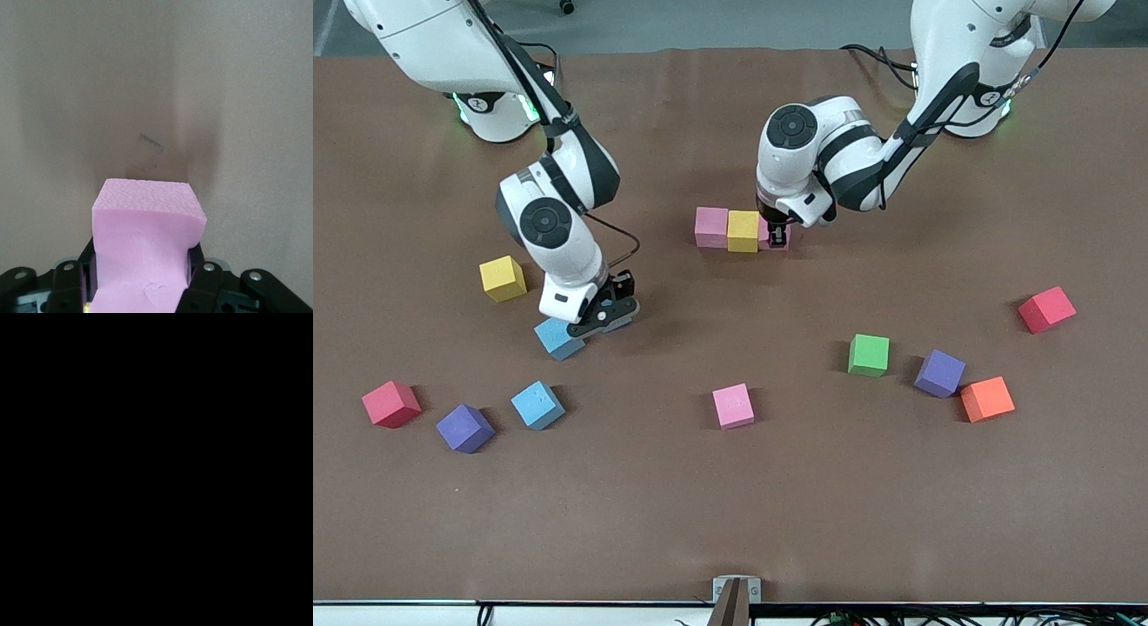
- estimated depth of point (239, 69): 16.8 cm
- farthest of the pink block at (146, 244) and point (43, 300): the pink block at (146, 244)
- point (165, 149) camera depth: 18.2 cm
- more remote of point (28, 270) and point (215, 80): point (215, 80)
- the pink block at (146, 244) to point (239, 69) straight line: 12.6 cm
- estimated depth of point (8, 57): 18.5 cm
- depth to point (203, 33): 16.7 cm
